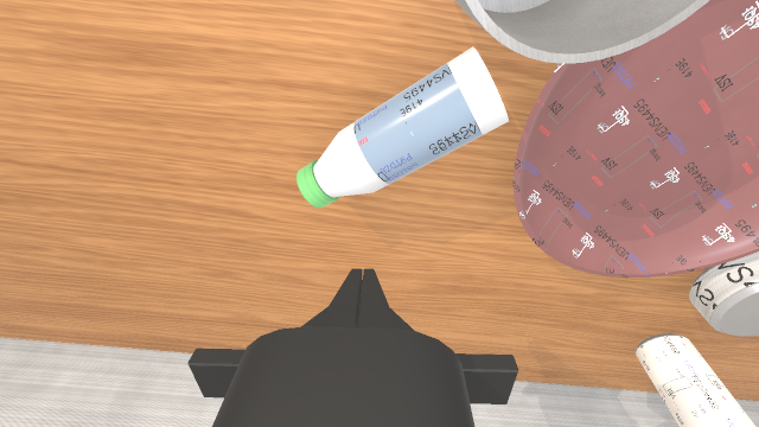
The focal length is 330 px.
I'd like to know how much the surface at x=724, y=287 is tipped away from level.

Around 90°

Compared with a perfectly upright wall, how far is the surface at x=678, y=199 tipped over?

Around 90°

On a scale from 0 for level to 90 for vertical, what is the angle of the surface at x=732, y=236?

Around 31°

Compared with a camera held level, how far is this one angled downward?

Around 52°

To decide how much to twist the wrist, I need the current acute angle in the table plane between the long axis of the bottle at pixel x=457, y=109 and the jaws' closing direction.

Around 33°

